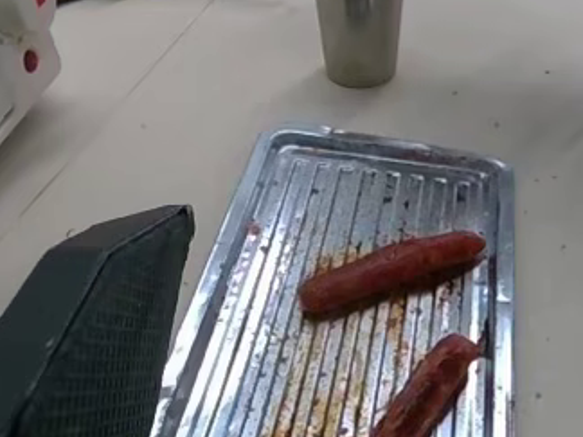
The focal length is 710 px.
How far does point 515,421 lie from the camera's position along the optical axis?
27.0 cm

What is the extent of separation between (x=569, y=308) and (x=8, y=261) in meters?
0.27

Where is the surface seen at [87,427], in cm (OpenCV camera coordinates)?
(-1.9, 2.0, 7.1)

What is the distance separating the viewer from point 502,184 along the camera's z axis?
14.34 inches

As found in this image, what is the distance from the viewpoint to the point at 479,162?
37.7cm

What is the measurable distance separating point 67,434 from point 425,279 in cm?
27.1

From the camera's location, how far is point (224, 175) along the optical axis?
40.1cm

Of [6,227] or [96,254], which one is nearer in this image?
[96,254]

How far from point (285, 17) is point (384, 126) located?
0.520 ft

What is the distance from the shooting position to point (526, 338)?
0.30 m

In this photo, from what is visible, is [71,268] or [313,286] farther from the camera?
[313,286]

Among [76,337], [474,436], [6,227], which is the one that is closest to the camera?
[76,337]

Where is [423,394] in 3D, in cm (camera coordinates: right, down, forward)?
(5.1, 6.8, 27.0)

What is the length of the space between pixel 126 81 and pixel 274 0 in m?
0.14

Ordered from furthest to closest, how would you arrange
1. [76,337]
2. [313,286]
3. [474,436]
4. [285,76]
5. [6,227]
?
[285,76] > [6,227] > [313,286] > [474,436] > [76,337]

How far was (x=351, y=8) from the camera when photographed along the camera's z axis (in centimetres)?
40.8

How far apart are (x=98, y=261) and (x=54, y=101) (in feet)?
1.39

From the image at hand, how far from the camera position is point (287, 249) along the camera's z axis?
35.0 cm

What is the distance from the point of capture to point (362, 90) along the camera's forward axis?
45.0 cm

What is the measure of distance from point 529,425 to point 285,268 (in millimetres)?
133

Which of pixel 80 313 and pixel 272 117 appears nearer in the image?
pixel 80 313

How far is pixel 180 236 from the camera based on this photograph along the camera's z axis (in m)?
0.10

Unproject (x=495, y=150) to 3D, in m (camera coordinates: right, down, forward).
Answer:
(0.116, -0.039, 0.390)
